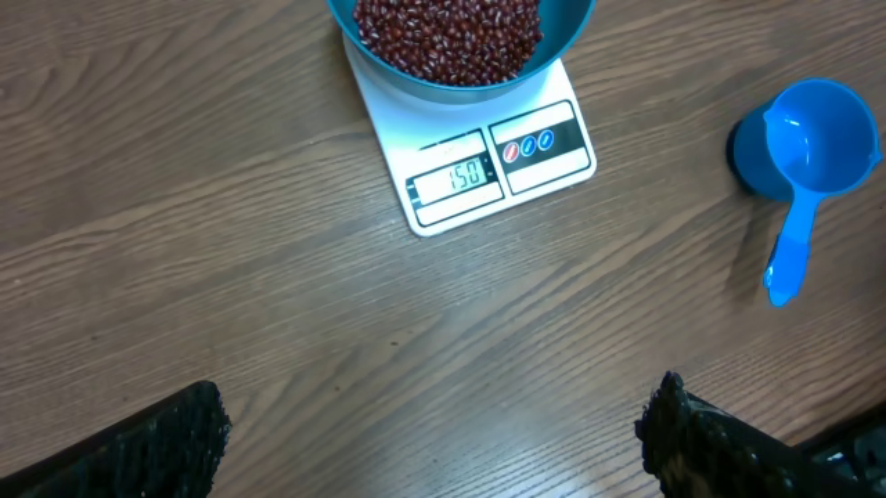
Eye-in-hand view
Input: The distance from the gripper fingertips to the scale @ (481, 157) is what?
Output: 0.26 m.
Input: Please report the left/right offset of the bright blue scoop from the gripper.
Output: Right by 0.30 m.
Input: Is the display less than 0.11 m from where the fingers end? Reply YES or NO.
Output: NO.
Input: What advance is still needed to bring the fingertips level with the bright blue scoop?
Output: 0.30 m.
